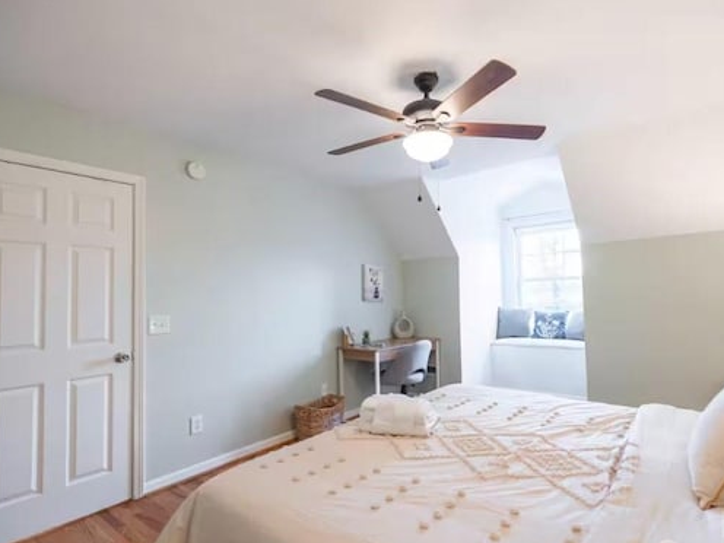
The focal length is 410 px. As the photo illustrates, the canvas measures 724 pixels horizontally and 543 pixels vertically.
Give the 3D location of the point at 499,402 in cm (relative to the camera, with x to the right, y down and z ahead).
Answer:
(75, 71, 214)

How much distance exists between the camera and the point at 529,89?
7.17ft

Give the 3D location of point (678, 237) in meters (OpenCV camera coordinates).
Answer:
(2.60, -0.28, 3.13)

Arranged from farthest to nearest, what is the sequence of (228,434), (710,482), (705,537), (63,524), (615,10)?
1. (228,434)
2. (63,524)
3. (615,10)
4. (710,482)
5. (705,537)

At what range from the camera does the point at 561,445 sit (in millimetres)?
1512

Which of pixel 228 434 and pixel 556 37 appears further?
pixel 228 434

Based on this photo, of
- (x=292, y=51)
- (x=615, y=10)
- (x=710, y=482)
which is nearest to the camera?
(x=710, y=482)

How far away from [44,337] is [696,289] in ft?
14.7

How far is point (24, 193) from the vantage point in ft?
7.85

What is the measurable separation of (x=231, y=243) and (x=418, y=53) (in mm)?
2010

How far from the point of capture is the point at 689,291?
10.1ft

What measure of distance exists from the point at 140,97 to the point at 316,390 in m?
2.57

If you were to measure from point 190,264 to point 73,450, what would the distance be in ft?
4.16

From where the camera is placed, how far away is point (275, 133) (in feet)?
9.48

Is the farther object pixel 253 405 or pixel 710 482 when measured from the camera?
pixel 253 405

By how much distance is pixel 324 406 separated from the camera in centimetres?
359

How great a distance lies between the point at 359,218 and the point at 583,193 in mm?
2150

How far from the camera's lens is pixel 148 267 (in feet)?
9.26

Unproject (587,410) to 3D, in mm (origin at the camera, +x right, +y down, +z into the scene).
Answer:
(1126, 696, 1920)

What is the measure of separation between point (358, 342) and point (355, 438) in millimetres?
2396

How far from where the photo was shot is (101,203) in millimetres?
2655

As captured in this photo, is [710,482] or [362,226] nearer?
[710,482]

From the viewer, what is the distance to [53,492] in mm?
2392
